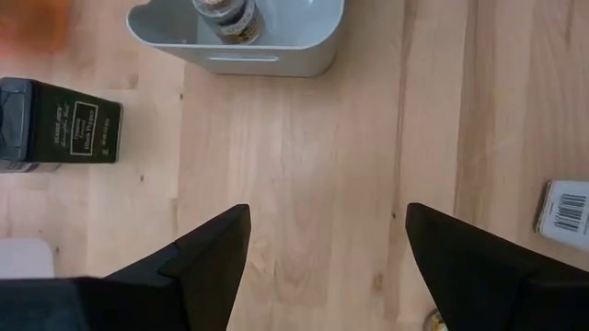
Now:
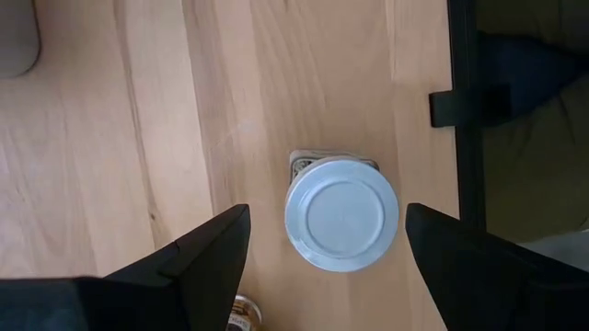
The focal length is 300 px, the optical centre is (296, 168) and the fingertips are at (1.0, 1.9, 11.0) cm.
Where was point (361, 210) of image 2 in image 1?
out of view
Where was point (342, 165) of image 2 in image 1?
out of view
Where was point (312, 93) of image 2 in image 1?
[577, 132]
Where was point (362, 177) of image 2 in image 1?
out of view
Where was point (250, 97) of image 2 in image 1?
[512, 125]
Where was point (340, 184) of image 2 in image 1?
out of view
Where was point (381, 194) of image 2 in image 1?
out of view
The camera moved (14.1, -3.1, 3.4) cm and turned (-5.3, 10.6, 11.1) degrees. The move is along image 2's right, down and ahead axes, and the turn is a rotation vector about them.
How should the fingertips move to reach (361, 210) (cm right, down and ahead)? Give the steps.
Match in image 1: out of view, so can't triangulate
Depth by eye ≈ 11.5 cm
Right of the camera = (x - centre x) * depth / focal length = (361 - 296) * 11.5 / 300 = 2.5 cm
Down from the camera = (y - centre y) * depth / focal length = (210 - 168) * 11.5 / 300 = 1.6 cm
Offset = (right, down, depth) - fingertips = (2.5, 1.6, 11.5) - (1.0, 1.9, 11.0) = (1.5, -0.3, 0.5) cm
Between the fingers? maybe
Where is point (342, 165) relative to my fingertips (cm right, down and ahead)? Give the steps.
Match in image 1: out of view, so can't triangulate
Depth by eye ≈ 11.3 cm
Right of the camera = (x - centre x) * depth / focal length = (342 - 296) * 11.3 / 300 = 1.7 cm
Down from the camera = (y - centre y) * depth / focal length = (165 - 168) * 11.3 / 300 = -0.1 cm
Offset = (right, down, depth) - fingertips = (1.7, -0.1, 11.3) - (1.0, 1.9, 11.0) = (0.7, -2.0, 0.3) cm
Between the fingers? maybe
